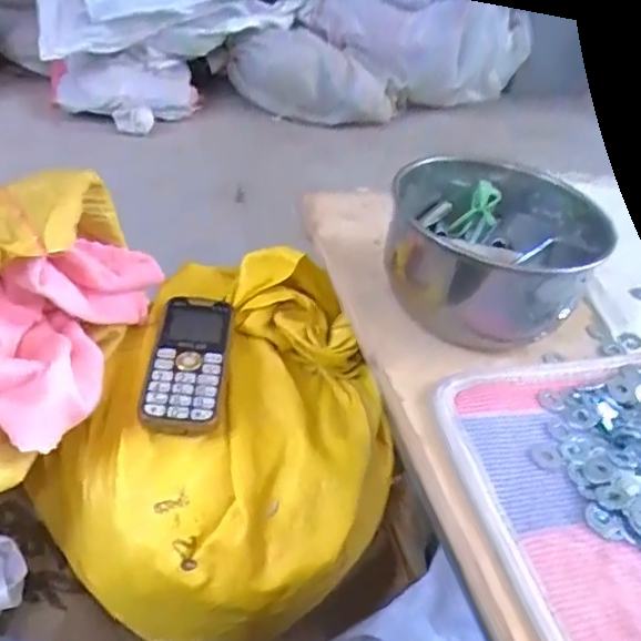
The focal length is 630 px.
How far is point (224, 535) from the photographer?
42.5cm

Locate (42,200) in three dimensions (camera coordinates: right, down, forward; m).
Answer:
(-0.199, -0.086, 0.452)

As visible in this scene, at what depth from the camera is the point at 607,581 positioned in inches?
13.58

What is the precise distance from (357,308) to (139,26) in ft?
6.289

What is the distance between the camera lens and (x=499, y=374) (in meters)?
0.456

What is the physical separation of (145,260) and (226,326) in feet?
0.293

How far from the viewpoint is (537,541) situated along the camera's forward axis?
0.358 meters

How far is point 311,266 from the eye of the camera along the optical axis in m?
0.561

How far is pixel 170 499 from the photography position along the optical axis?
43.1 cm

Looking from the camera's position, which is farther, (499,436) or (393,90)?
(393,90)

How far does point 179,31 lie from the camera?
7.577 feet

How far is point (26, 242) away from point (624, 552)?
40.4 centimetres

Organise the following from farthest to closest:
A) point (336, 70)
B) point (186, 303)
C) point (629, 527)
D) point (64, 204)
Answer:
point (336, 70) → point (186, 303) → point (64, 204) → point (629, 527)

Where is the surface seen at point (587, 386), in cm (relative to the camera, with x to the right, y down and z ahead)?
(19.4, 4.8, 46.0)

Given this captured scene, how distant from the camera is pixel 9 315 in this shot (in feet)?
1.534

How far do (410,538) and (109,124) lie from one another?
1569 millimetres

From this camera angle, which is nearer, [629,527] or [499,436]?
[629,527]

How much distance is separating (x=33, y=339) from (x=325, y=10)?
258.8cm

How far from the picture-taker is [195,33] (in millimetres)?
2378

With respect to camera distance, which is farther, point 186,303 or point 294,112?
point 294,112

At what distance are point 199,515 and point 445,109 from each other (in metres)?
2.507

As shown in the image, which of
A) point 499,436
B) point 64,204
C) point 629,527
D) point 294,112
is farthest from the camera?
point 294,112

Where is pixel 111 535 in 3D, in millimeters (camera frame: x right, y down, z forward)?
(-139, 142, 419)
